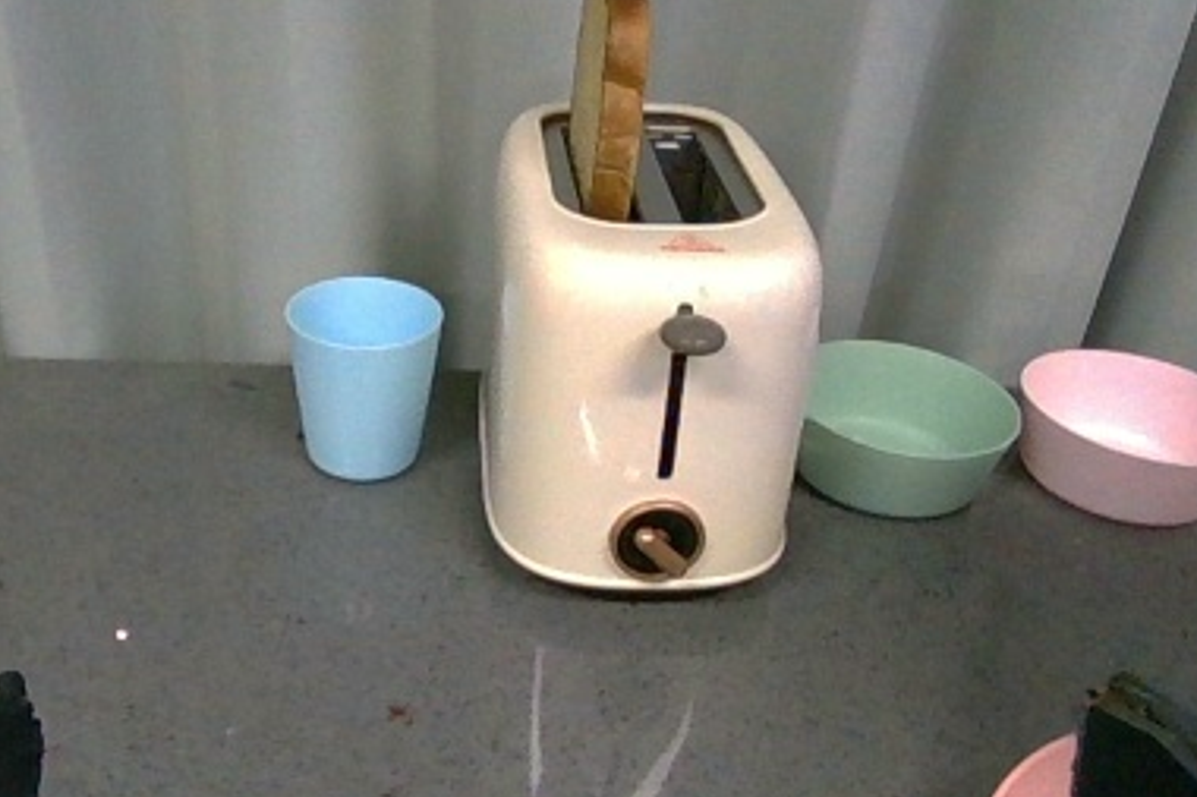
Hey, how wide's the toaster near (647,376) in inches? A rough figure will do. Answer in JSON. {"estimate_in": 5}
How far is the toaster near (647,376) from me, looking through this camera in inches? A rough figure will do. Answer in JSON. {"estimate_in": 19}
